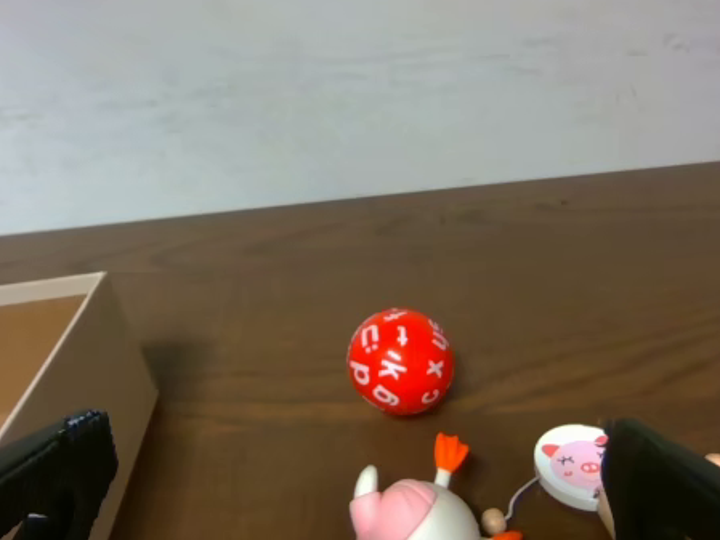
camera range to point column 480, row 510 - 10.3 inches
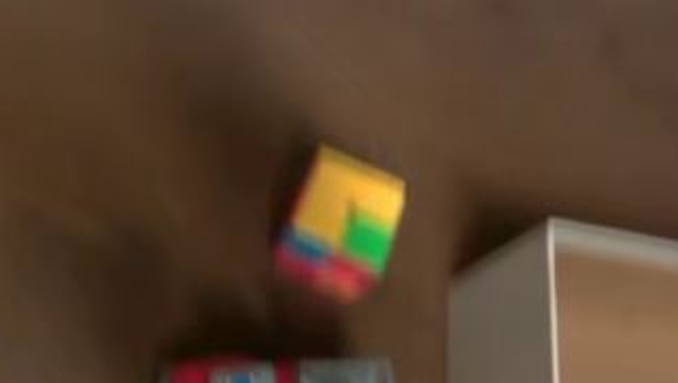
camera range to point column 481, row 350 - 14.1 inches
